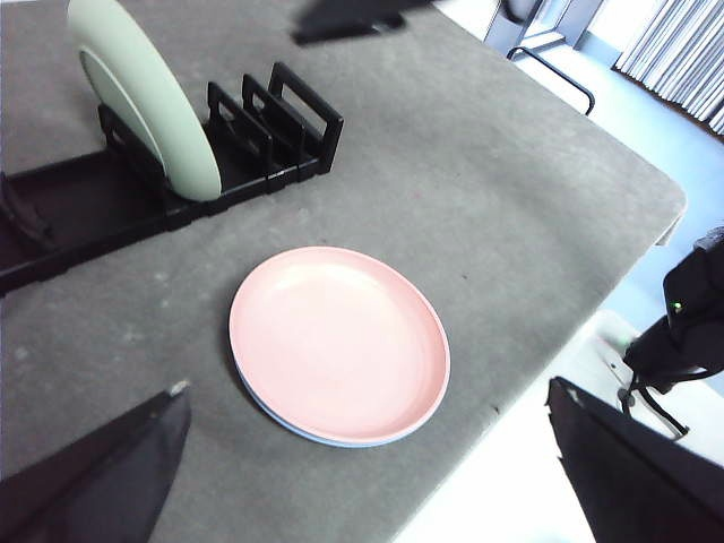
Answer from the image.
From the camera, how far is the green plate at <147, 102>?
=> around 379mm
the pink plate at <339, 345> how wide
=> around 199mm
